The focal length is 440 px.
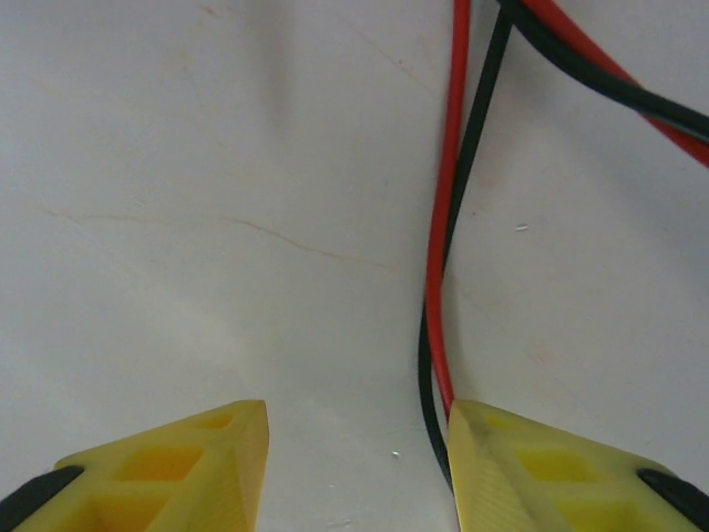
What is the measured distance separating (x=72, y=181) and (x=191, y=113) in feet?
0.110

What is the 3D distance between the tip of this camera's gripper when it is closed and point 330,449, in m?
0.024

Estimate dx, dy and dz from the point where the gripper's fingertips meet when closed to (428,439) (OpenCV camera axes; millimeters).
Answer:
(18, 10, 16)

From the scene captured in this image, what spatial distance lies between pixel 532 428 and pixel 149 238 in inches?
3.62

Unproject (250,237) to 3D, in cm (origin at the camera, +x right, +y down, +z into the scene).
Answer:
(-2.4, -0.7, 10.1)

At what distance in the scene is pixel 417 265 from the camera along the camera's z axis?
0.328 feet

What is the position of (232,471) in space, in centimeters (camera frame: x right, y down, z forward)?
(-2.0, 3.3, 7.0)

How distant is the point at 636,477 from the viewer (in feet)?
0.205

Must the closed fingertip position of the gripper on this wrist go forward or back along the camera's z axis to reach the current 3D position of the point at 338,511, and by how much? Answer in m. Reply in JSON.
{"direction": "forward", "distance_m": 0.022}

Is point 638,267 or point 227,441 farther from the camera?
point 638,267

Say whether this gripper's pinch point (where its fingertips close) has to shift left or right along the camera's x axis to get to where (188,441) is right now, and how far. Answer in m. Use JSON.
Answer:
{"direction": "left", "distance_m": 0.029}

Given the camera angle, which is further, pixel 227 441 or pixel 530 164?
pixel 530 164

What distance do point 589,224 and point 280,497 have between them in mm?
103

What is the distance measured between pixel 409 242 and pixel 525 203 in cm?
2.7

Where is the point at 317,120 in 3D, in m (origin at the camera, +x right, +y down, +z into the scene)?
(-0.008, -0.032, 0.094)

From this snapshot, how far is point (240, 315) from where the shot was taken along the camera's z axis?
0.348 ft

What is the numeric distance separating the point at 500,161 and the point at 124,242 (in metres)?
0.089

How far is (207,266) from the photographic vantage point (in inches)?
4.09

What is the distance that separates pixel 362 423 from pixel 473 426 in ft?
0.127

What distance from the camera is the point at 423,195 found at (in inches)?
3.79

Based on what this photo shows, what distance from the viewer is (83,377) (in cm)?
11.3

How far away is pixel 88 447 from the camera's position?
11.8 centimetres

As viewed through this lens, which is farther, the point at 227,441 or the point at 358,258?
the point at 358,258

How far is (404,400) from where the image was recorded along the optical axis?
10.8cm

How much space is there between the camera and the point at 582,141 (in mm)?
91
